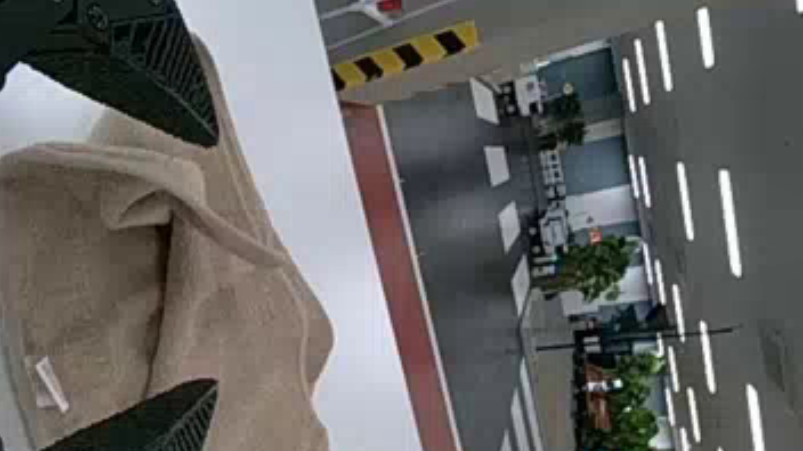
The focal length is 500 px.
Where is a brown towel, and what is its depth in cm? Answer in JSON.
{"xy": [156, 294], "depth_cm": 32.4}
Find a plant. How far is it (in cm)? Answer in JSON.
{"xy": [594, 267], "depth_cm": 840.1}
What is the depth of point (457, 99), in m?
5.556
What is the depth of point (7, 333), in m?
0.247
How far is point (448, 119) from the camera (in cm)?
501.1
